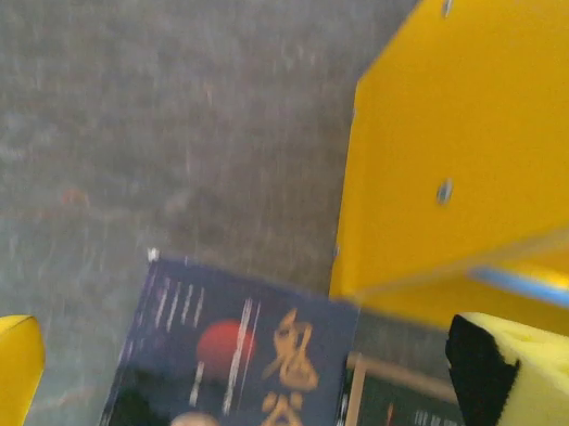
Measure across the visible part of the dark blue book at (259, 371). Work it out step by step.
Real span ~ 14.4 cm
Edges: (124, 345), (341, 388)
Span in pixels = sqrt((341 - 124)**2 + (388 - 345)**2) = 221 px
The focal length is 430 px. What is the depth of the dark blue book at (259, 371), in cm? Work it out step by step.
Distance from the camera = focal length * real span / span in pixels = 430 * 14.4 / 221 = 28.0 cm
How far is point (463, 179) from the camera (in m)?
0.197
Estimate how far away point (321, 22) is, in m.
0.420
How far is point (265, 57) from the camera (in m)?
0.390
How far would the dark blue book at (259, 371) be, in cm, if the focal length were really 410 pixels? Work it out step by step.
Distance from the camera = focal length * real span / span in pixels = 410 * 14.4 / 221 = 26.7 cm
